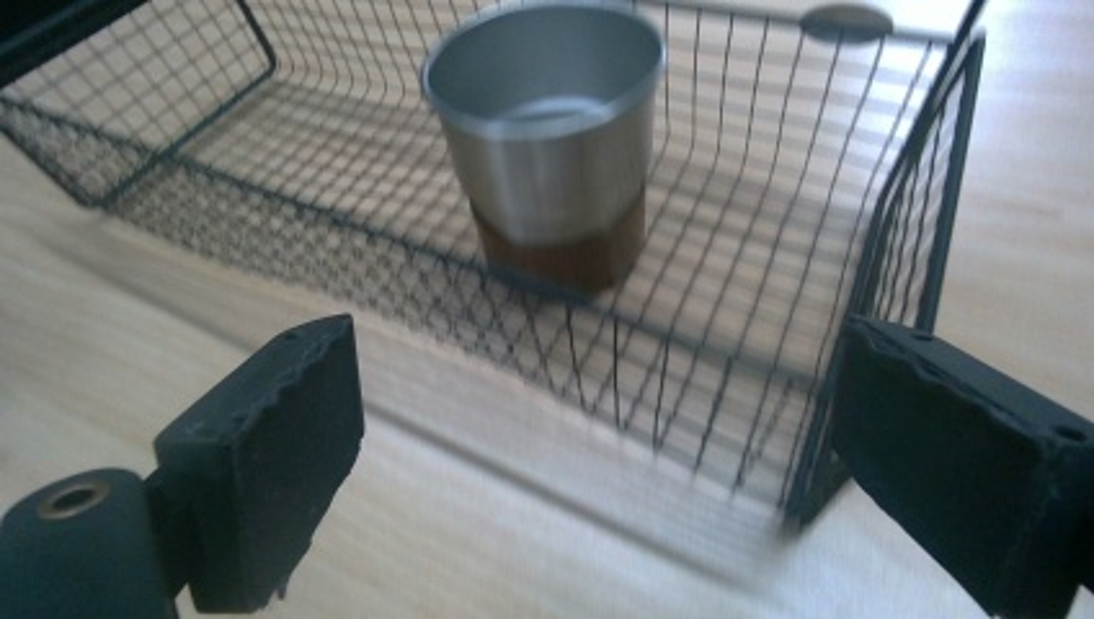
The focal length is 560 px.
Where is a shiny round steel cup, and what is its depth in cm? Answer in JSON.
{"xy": [540, 76], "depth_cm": 21.7}
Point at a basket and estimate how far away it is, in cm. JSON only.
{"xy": [230, 122], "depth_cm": 34.2}
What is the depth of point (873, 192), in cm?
23.9
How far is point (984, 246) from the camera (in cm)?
21.6
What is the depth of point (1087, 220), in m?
0.216
